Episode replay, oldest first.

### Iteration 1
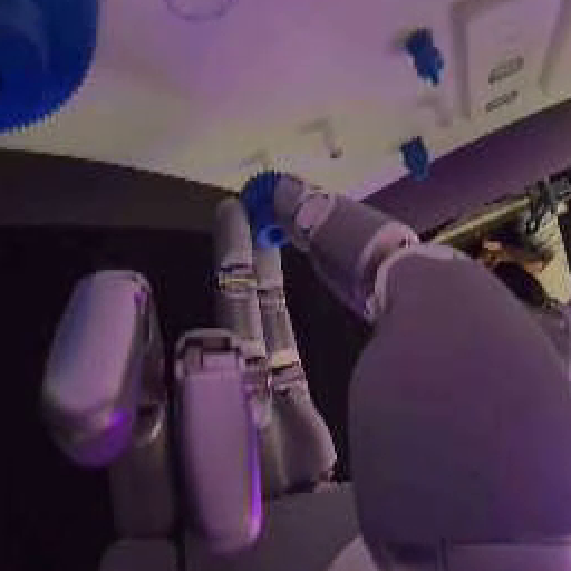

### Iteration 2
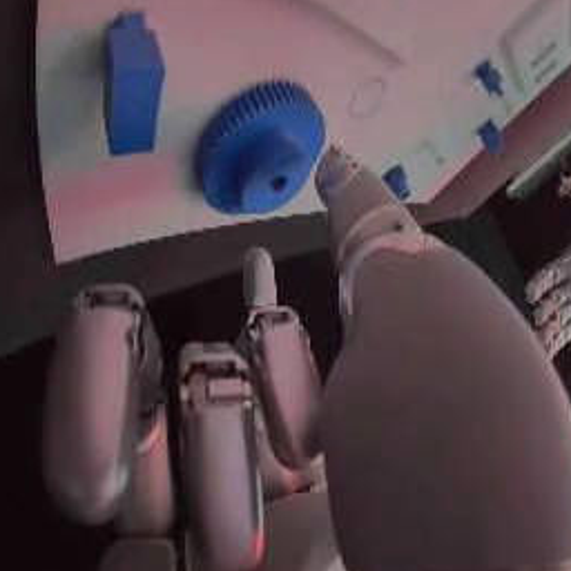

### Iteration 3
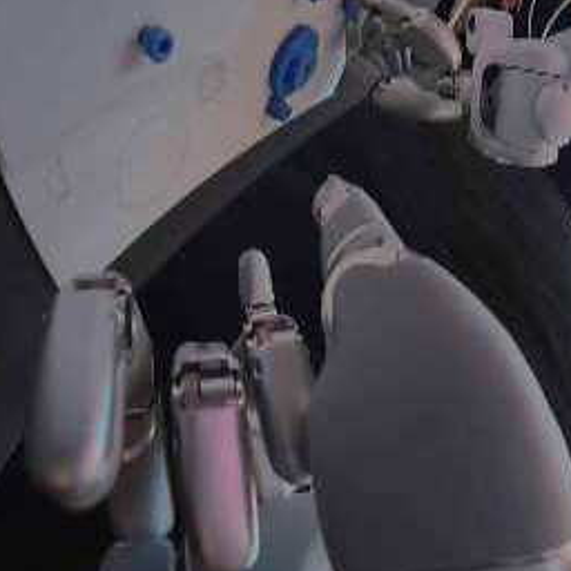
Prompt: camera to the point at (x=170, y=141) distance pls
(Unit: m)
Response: 0.206 m

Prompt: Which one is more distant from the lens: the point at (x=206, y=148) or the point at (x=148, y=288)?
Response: the point at (x=148, y=288)

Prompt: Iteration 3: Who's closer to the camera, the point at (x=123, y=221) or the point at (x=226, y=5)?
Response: the point at (x=226, y=5)

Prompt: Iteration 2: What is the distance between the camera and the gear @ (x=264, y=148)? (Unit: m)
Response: 0.117 m

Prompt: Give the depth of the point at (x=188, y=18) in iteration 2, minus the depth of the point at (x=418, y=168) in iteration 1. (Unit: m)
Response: -0.153 m

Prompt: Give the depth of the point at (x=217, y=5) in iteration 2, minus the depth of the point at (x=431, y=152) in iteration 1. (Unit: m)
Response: -0.180 m

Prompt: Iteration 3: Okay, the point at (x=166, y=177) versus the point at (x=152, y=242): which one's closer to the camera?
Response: the point at (x=166, y=177)

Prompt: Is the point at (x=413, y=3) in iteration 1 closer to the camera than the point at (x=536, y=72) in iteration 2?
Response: yes

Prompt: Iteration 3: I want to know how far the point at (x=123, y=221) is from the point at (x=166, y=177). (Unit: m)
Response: 0.043 m

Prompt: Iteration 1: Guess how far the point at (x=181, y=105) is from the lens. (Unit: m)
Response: 0.129 m

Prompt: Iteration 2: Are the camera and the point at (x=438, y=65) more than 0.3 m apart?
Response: no

